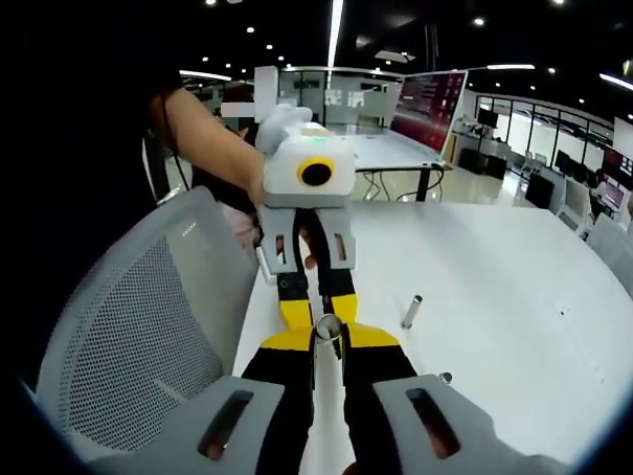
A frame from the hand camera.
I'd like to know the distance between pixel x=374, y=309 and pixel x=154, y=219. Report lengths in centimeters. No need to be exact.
32 cm
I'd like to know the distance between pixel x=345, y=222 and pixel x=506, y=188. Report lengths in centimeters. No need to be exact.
504 cm
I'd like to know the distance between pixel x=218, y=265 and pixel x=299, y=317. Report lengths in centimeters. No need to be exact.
18 cm
